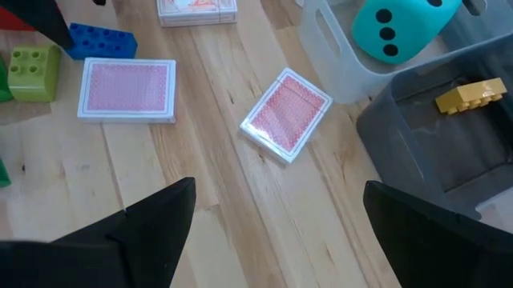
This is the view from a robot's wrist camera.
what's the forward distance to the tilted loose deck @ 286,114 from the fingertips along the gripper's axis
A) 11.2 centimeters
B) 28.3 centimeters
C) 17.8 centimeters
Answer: C)
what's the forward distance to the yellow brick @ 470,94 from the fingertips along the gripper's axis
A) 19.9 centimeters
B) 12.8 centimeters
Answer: A)
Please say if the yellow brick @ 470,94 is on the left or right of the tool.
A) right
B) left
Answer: A)
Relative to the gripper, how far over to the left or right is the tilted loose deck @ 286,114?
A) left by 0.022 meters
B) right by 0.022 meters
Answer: B)
